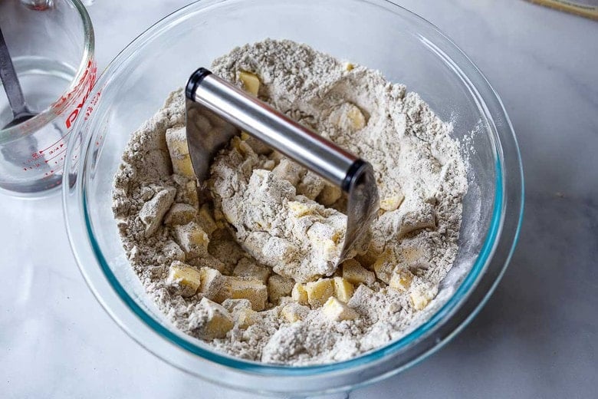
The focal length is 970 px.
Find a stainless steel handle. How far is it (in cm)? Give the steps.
Location: (274, 128)
Endpoints: (189, 79), (355, 176)
Size in pixels = √((355 - 189)² + (176 - 79)²) = 192 px
Real size ≈ 9.8 cm
Distance from the camera = focal length × real size / size in pixels = 970 × 9.8 / 192 = 49.5 cm
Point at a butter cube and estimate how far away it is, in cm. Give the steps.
Location: (179, 152)
Endpoints: (173, 128), (187, 177)
Size in pixels = √((187 - 173)² + (177 - 128)²) = 51 px
Real size ≈ 2.9 cm
Distance from the camera = focal length × real size / size in pixels = 970 × 2.9 / 51 = 55.2 cm
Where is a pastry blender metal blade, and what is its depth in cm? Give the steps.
Location: (277, 137)
Endpoints: (185, 93), (377, 203)
Size in pixels = √((377 - 185)² + (203 - 93)²) = 221 px
Real size ≈ 11.5 cm
Distance from the camera = focal length × real size / size in pixels = 970 × 11.5 / 221 = 50.5 cm
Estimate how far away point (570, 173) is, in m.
0.617
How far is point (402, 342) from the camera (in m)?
0.489
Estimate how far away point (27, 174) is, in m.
0.601
